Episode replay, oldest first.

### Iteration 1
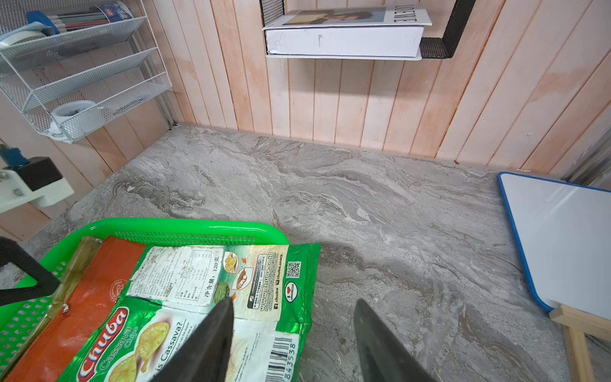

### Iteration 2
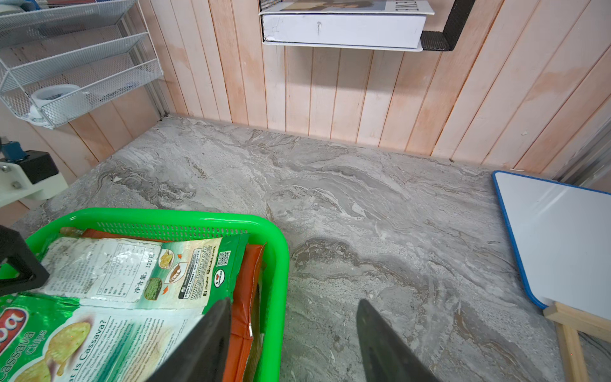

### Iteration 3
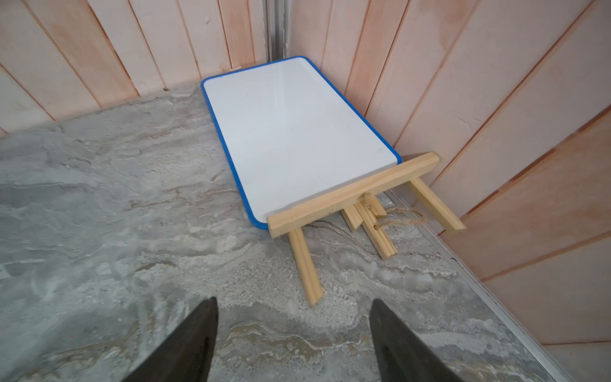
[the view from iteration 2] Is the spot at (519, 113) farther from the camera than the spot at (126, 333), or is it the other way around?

The spot at (519, 113)

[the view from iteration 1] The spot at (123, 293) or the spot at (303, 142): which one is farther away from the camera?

The spot at (303, 142)

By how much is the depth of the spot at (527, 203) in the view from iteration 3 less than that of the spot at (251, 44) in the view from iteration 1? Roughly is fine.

373 mm

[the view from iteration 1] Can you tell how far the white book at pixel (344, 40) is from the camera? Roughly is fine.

358 mm

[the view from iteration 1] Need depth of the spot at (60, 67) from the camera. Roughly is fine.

487 mm

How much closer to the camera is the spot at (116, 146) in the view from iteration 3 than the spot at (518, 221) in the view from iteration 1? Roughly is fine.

86 mm

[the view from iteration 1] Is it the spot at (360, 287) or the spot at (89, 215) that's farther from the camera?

The spot at (89, 215)

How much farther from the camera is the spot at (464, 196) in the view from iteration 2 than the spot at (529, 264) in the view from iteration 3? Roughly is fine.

245 mm

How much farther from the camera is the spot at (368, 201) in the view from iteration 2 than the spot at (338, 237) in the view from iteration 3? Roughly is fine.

217 mm

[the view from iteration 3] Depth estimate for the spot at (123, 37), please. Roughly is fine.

350 mm

